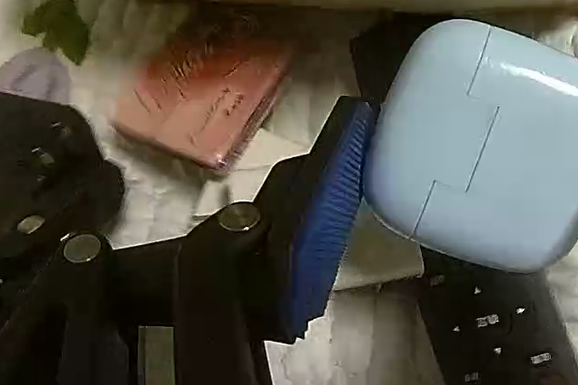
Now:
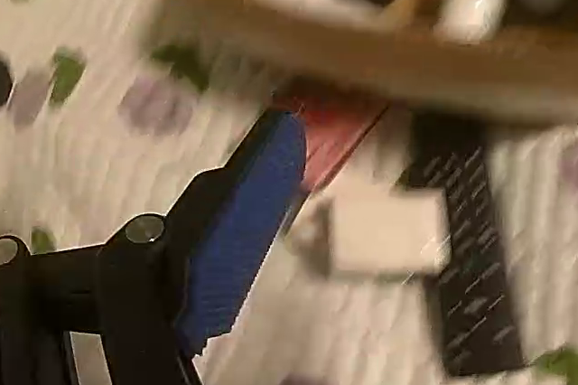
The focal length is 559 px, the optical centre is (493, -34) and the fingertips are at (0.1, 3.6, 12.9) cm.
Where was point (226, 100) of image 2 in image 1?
[109, 62]
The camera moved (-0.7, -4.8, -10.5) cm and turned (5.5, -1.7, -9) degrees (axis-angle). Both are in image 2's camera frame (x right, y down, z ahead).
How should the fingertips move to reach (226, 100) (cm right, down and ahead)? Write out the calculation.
In image 1: (109, 62)
Lens distortion: too large to triangulate
Estimated depth: about 31.1 cm
Right of the camera: about -16.6 cm
Down from the camera: about 8.3 cm
From the fingertips = (right, down, depth) - fingertips = (-16.6, 8.3, 31.1) - (0.1, 3.6, 12.9) = (-16.7, 4.7, 18.2) cm
Between the fingers? no
